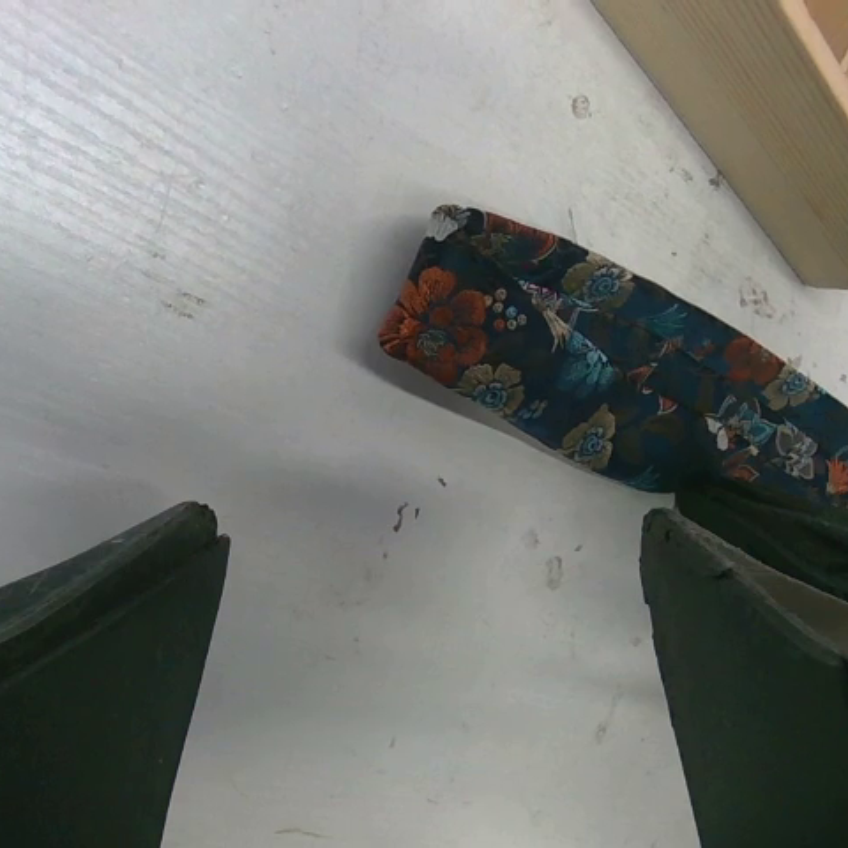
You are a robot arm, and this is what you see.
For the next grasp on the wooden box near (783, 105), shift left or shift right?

Right

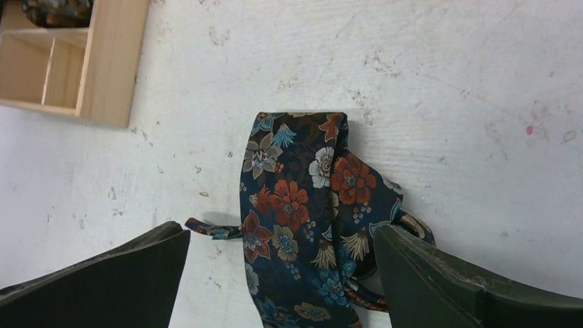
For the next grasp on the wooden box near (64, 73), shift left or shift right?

Left

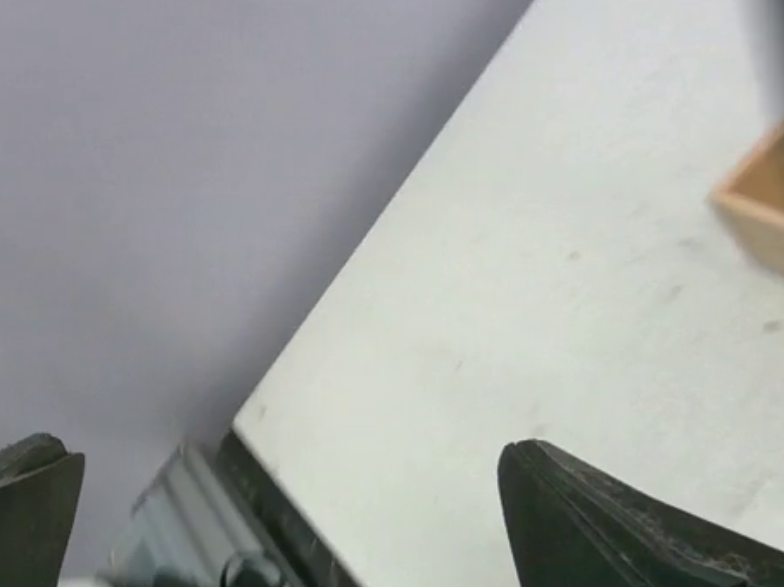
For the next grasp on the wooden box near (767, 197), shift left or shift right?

Right

